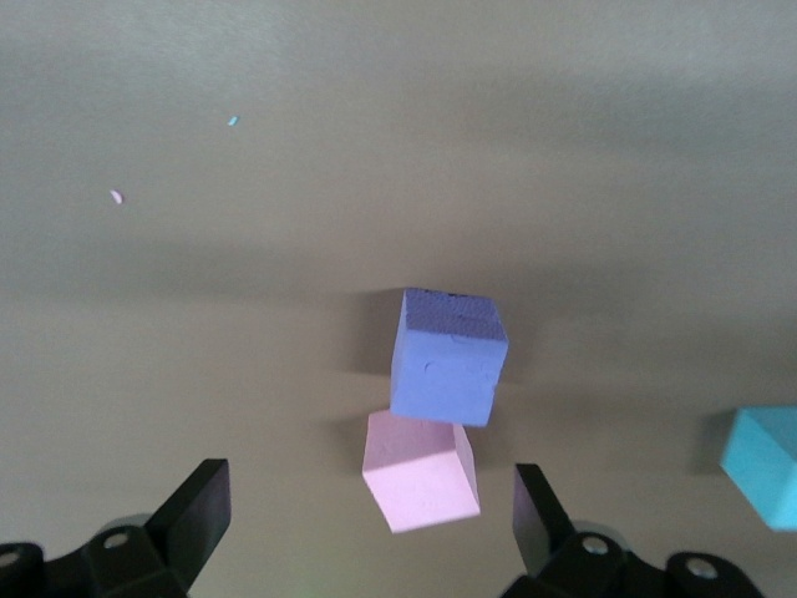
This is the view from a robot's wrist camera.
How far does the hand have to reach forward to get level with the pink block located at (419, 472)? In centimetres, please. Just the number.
13.9

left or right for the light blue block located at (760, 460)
right

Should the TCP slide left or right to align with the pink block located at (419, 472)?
right

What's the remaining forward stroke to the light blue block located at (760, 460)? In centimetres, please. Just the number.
16.9

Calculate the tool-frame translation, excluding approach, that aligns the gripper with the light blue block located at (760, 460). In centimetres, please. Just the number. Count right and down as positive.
[26.3, 6.3]

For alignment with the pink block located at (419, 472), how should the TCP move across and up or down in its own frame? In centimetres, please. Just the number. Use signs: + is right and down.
[2.1, 5.7]

